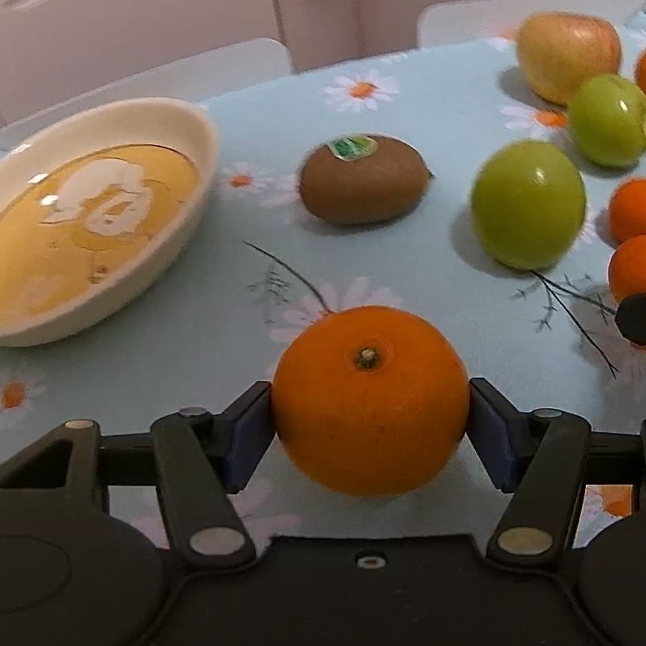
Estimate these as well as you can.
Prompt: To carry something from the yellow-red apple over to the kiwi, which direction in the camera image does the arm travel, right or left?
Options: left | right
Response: left

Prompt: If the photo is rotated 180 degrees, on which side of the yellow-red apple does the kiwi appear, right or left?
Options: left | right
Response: right

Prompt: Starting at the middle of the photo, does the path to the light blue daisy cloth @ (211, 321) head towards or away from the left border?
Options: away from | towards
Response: towards

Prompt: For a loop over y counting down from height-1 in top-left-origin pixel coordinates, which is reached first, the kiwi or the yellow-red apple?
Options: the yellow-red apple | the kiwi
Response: the kiwi

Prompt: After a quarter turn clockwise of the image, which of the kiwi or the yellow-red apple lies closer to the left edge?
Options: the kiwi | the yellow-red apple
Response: the kiwi

